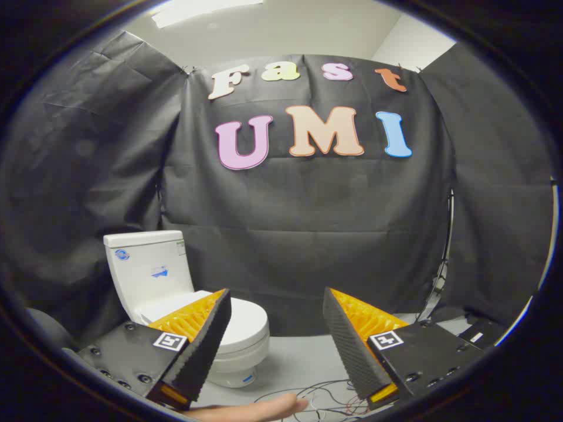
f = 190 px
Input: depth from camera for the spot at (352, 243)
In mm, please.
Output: Close to 773 millimetres.
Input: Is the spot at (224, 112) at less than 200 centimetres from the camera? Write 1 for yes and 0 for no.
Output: 1
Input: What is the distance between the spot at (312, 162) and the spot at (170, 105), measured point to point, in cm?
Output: Best guess: 98.0 centimetres.
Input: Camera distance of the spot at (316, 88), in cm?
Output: Somewhere near 80.3 centimetres.
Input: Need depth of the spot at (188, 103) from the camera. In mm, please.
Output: It's 927 millimetres away.
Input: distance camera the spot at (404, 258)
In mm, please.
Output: About 736 millimetres.
